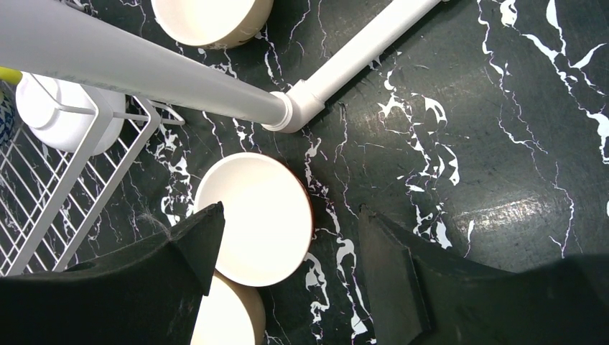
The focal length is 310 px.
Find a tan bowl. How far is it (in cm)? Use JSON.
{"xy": [212, 24], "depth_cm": 29.1}
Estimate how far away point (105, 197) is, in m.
0.334
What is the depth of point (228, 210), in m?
0.308
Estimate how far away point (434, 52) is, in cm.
26.2
